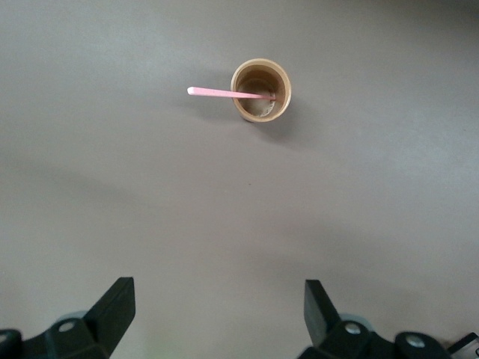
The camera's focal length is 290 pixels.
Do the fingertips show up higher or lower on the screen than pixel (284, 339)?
higher
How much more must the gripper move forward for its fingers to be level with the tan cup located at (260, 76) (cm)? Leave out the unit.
32.4
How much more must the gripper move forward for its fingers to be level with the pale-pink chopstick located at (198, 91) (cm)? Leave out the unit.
18.0
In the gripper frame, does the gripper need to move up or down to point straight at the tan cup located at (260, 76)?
up
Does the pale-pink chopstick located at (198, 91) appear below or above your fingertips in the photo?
above
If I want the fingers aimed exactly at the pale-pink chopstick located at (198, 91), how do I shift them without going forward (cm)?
left: 3.6 / up: 14.0
